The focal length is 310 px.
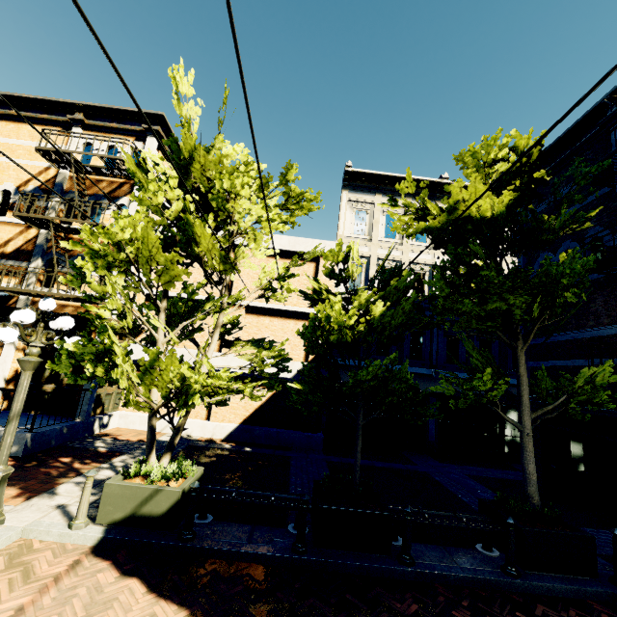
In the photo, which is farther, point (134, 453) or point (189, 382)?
point (134, 453)

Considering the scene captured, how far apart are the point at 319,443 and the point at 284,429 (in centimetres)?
158

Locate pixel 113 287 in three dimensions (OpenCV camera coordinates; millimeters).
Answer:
(-2993, -318, 4730)

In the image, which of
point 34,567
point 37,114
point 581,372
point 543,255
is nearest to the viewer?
point 34,567

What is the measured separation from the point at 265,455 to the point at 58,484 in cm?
576

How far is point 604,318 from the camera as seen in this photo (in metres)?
8.72

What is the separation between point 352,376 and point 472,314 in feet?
9.38

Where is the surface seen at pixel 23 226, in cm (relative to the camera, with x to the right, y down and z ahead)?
(-1080, -312, 1170)

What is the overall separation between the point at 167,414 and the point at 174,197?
4.21m

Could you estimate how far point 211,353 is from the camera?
6.68 metres

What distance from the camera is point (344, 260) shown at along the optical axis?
7051mm

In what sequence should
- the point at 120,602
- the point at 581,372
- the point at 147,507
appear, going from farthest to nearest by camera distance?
the point at 581,372, the point at 147,507, the point at 120,602

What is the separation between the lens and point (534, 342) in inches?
441

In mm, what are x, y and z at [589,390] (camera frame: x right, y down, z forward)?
(5537, 1624, 6078)

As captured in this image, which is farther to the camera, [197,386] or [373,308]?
[373,308]

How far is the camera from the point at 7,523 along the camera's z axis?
4.98 metres

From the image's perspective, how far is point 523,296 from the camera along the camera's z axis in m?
5.64

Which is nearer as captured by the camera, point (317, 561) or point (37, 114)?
point (317, 561)

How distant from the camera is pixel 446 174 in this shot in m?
15.8

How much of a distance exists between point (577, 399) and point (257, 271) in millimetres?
11732

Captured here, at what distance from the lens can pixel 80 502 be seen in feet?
16.9

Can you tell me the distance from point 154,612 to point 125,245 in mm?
5407

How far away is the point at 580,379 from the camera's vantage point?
6.00 metres
